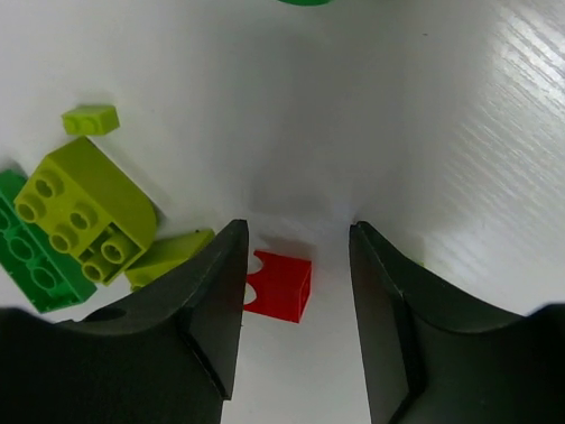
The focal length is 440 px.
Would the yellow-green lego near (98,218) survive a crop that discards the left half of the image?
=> No.
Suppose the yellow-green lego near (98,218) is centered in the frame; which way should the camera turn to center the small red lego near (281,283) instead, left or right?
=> Right.
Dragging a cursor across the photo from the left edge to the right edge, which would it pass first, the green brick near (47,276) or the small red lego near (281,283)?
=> The green brick.
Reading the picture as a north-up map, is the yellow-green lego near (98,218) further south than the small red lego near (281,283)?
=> No.
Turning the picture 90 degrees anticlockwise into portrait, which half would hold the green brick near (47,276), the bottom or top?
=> Bottom.
